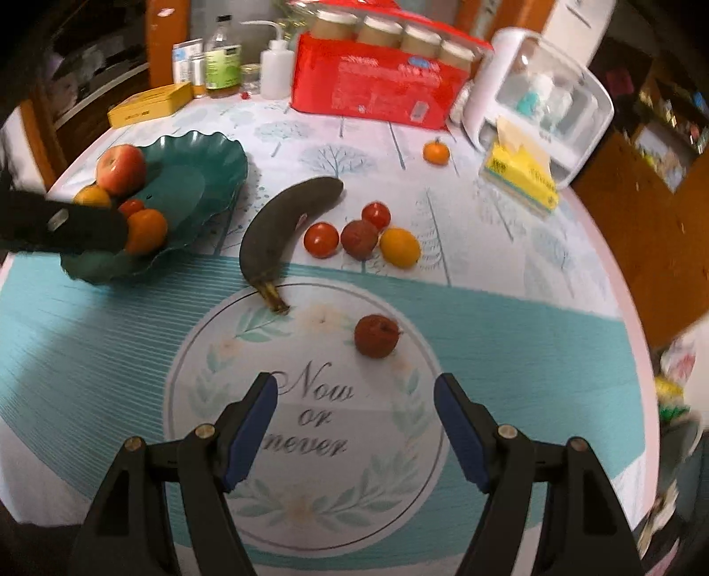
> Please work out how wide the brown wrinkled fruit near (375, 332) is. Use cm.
Roughly 3 centimeters.
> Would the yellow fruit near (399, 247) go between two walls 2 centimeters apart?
No.
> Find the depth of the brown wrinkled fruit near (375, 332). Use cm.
Roughly 18 centimeters.
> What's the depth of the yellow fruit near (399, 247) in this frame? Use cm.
Roughly 22 centimeters.
